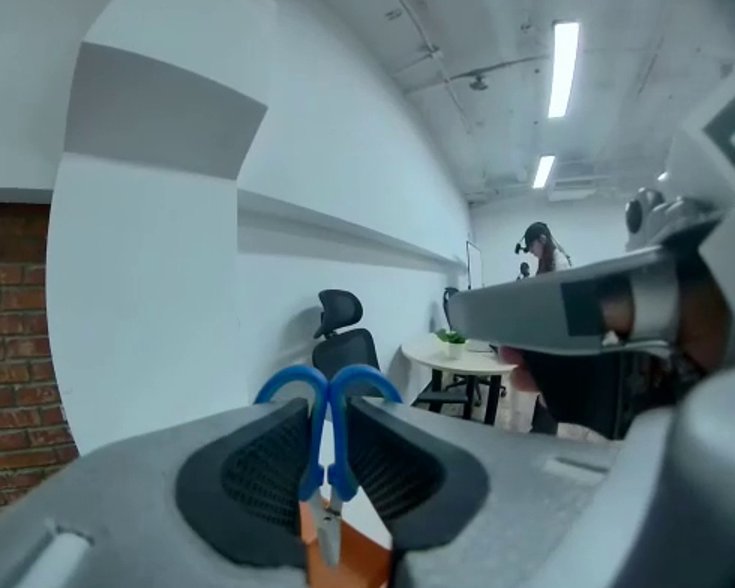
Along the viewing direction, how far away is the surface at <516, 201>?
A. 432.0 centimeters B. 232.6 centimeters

A

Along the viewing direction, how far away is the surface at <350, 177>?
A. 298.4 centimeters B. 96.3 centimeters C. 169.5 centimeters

B

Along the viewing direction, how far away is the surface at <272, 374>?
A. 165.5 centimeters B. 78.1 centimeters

B

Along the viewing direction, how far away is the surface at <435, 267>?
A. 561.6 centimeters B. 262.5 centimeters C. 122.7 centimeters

B

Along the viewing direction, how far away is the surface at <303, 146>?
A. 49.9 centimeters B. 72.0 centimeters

B

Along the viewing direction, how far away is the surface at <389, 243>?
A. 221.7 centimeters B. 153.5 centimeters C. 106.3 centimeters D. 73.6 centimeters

B

